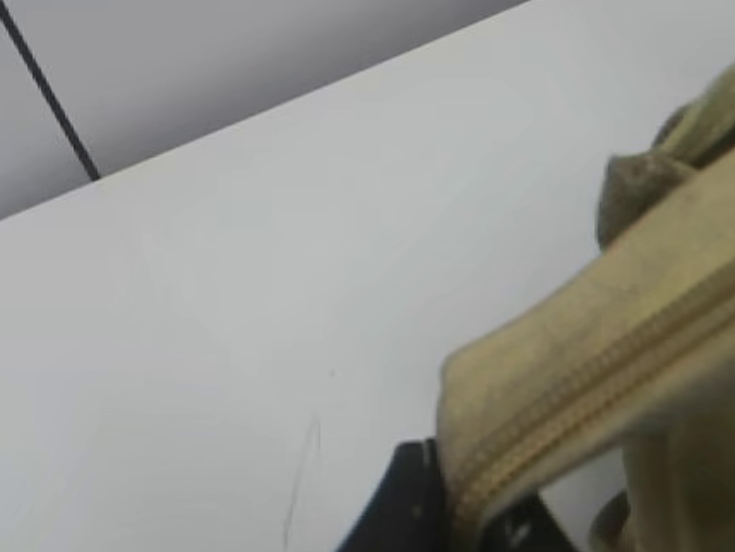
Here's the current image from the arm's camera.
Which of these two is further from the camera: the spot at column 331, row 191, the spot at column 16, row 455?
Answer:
The spot at column 331, row 191.
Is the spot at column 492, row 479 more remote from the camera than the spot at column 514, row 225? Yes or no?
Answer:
No.
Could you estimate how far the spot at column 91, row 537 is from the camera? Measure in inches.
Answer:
12.5 inches.
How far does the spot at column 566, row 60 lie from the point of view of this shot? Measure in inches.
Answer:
18.2 inches.
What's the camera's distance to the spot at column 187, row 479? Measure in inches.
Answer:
12.8 inches.
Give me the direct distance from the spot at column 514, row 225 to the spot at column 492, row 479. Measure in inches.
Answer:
11.8 inches.
